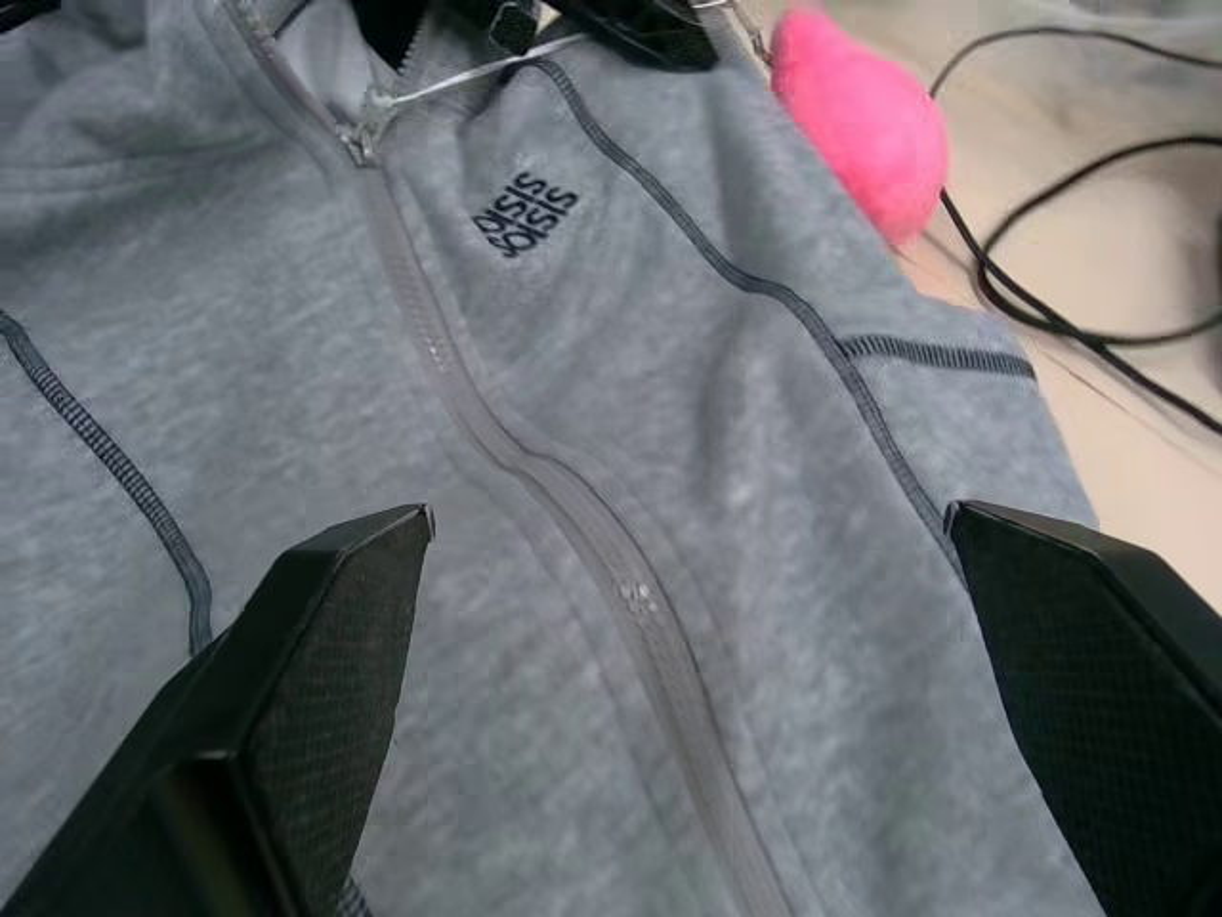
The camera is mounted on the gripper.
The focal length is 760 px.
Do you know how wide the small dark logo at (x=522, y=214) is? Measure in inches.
Around 1.2 inches.
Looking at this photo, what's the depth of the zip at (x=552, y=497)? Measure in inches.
Around 7.6 inches.
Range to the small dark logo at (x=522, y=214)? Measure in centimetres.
Around 24.7 centimetres.
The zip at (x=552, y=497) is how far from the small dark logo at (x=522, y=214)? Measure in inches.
Around 4.2 inches.
